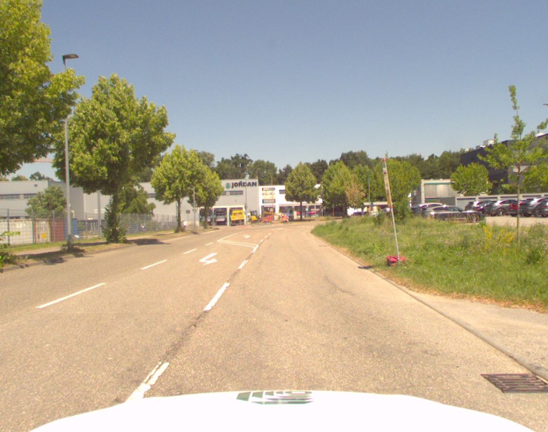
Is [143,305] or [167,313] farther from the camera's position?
[143,305]

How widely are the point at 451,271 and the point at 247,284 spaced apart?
4.48m

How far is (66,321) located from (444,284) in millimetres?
6822

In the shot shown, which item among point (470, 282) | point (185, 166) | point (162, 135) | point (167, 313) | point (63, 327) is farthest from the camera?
point (185, 166)

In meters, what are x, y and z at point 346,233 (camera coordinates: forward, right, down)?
(29.49, 4.59, 1.09)

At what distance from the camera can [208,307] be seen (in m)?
7.91

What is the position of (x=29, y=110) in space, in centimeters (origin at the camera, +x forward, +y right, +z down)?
(1484, -789, -337)

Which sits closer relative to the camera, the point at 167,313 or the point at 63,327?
the point at 63,327

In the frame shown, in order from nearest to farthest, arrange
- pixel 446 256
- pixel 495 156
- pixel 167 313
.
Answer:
1. pixel 167 313
2. pixel 446 256
3. pixel 495 156

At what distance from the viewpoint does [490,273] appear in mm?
9418

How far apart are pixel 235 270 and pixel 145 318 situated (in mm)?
6318

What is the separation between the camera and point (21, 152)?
15038 millimetres

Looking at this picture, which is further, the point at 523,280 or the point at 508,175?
the point at 508,175

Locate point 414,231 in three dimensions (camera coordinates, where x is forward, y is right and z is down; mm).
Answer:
(23676, 7165, 792)

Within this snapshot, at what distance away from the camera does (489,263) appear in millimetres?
10478

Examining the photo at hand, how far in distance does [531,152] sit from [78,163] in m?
18.6

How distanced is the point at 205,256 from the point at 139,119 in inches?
353

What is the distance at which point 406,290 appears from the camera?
30.2 ft

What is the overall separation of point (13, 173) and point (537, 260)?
14.9 meters

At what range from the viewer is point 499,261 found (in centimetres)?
1064

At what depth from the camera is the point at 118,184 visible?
24.8 meters

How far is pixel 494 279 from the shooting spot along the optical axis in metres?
8.77

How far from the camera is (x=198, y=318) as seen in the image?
23.1 feet
